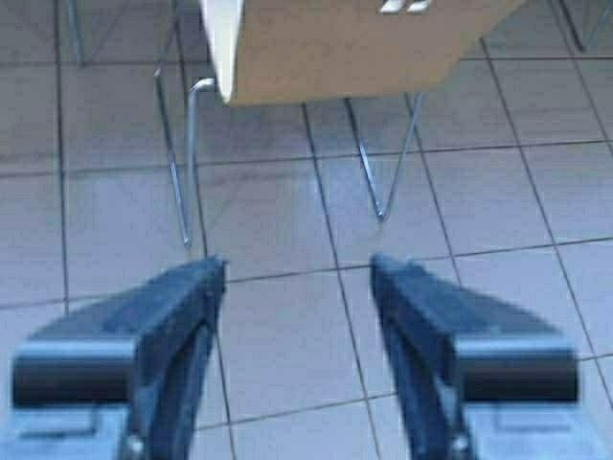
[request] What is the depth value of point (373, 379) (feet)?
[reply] 4 ft
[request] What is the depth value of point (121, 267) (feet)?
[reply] 4 ft
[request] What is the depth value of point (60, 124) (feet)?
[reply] 5 ft
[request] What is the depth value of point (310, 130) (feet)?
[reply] 5 ft
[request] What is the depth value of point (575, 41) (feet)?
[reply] 6 ft
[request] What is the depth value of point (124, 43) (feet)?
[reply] 5 ft
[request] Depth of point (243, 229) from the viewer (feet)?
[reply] 5 ft
